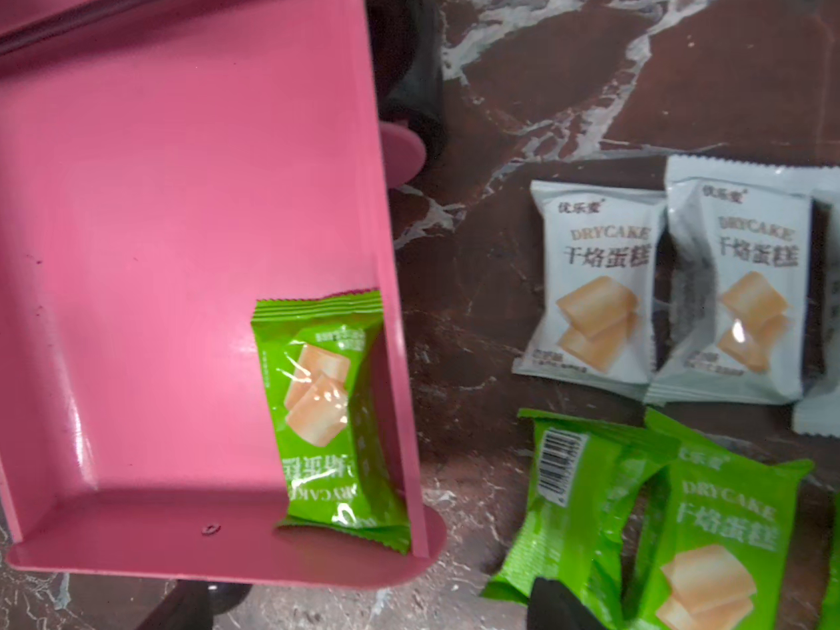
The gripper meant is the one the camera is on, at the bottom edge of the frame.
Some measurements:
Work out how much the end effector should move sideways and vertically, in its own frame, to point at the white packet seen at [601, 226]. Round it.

9 cm right / 5 cm up

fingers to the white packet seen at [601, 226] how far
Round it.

15 cm

